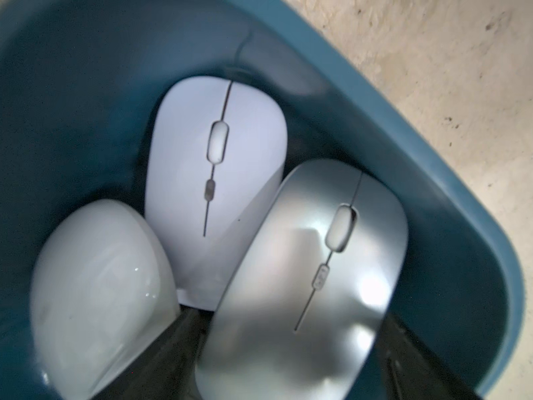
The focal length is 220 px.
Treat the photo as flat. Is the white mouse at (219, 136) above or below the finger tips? above
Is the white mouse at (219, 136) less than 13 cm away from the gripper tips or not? yes
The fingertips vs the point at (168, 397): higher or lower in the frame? higher
